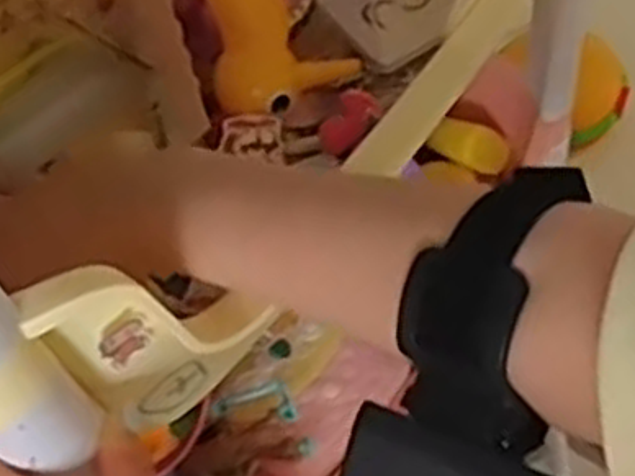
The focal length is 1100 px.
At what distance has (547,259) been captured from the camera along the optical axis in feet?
1.003

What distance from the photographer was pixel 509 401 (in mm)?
321

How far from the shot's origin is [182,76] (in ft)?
1.789

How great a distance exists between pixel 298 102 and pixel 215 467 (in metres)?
0.221

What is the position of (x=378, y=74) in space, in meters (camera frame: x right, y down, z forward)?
(0.031, -0.082, 0.552)

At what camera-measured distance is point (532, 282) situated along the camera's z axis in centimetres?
30.5

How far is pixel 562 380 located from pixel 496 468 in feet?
0.124

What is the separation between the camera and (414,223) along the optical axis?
33.2 centimetres

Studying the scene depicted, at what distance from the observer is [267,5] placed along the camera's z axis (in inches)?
21.21

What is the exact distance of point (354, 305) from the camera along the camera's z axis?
1.142 ft

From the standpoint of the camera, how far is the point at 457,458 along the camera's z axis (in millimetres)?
328

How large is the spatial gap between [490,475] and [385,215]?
0.272ft

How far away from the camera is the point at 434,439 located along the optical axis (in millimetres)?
330

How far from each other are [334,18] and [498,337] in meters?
0.301

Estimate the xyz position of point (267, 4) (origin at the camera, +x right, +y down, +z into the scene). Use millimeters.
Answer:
(-24, -115, 539)

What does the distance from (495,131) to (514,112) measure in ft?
0.063

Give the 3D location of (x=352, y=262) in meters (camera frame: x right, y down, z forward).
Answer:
(0.011, 0.008, 0.343)
